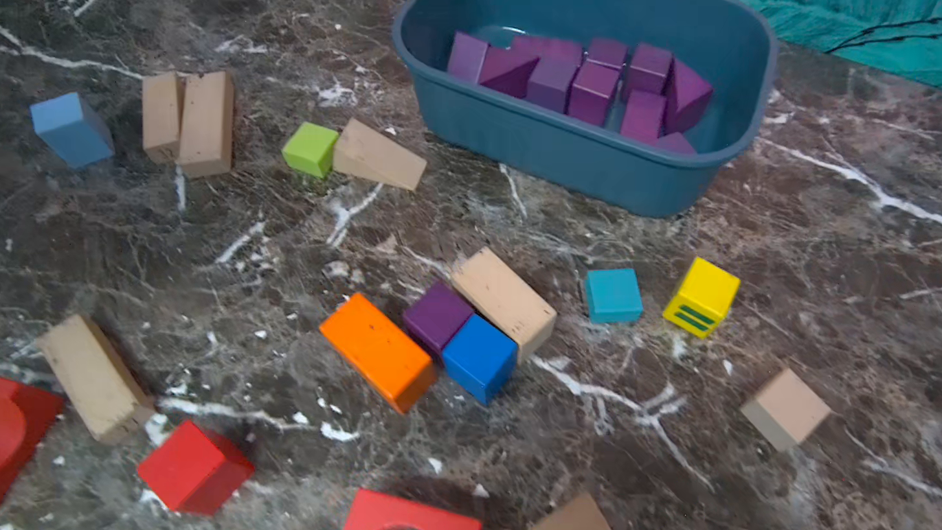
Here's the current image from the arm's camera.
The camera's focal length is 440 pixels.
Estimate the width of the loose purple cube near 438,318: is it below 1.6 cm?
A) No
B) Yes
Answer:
A) No
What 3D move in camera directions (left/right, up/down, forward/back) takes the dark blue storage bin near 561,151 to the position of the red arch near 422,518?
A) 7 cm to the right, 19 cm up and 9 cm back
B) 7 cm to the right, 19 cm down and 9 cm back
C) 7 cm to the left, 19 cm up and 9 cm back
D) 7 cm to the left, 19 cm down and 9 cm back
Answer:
D) 7 cm to the left, 19 cm down and 9 cm back
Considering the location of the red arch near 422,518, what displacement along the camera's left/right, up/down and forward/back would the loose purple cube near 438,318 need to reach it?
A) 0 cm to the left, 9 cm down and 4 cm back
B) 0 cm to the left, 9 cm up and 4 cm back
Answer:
A) 0 cm to the left, 9 cm down and 4 cm back
